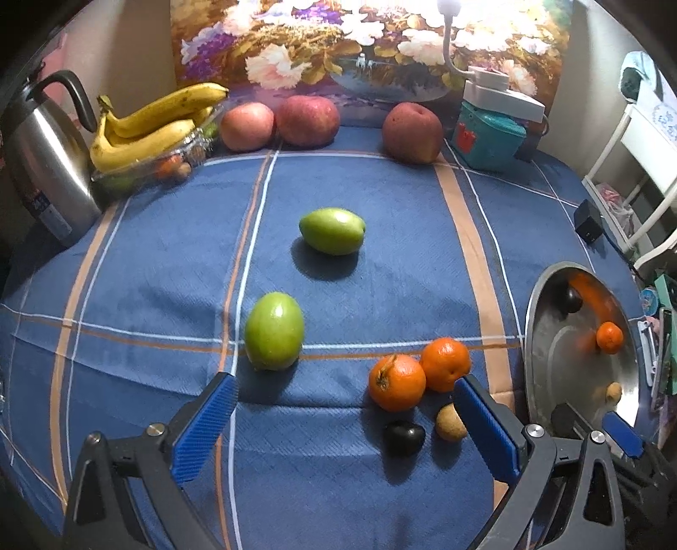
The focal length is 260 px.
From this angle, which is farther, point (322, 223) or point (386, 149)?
point (386, 149)

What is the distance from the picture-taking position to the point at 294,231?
219 millimetres

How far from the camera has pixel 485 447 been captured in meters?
0.072

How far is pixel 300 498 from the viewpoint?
0.427 feet

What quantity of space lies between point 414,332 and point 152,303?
218mm

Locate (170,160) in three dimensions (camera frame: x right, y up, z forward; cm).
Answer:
(-20.2, 16.1, 22.4)

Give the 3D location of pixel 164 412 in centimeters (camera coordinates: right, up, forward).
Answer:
(-13.2, -8.4, 14.5)

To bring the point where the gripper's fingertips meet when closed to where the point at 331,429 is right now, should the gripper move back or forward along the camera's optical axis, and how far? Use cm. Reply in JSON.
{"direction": "forward", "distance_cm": 2.3}

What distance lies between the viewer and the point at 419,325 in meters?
0.186

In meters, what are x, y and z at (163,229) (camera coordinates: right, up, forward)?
(-0.184, 0.070, 0.215)

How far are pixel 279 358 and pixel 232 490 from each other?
102 millimetres

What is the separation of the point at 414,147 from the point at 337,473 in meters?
0.312

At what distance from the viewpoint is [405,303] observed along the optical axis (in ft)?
0.633

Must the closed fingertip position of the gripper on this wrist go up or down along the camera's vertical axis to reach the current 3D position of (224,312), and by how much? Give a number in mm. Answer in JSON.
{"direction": "up", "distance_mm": 24}

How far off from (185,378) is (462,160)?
1.308 feet

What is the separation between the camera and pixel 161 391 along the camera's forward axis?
15.1 centimetres

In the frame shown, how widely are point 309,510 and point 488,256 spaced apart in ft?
0.842

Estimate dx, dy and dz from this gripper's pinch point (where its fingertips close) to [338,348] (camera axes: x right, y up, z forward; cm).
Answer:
(-0.3, 0.0, 4.7)

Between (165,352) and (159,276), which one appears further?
(159,276)

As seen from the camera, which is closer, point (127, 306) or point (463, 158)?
point (127, 306)

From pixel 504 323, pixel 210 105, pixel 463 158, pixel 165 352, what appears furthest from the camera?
pixel 463 158

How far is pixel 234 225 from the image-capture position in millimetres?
220

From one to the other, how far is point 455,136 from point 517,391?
12.95 inches

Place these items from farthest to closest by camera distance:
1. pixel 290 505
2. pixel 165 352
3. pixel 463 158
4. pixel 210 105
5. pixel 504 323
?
pixel 463 158, pixel 210 105, pixel 504 323, pixel 165 352, pixel 290 505

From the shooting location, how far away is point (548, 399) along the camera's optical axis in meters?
0.163

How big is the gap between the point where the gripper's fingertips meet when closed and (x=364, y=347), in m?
0.050

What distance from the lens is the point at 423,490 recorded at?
135 millimetres
